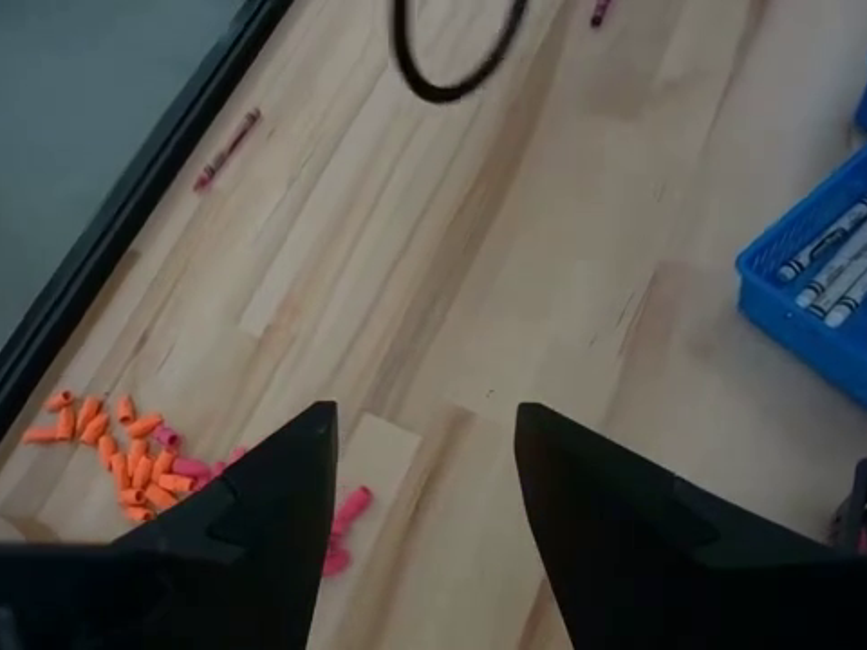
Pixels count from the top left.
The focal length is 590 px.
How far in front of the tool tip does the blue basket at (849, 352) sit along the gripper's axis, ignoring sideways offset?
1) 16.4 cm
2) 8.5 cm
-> 1
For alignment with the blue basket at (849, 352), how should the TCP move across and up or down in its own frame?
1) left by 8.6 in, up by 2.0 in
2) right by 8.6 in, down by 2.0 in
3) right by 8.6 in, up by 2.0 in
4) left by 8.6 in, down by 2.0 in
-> 2
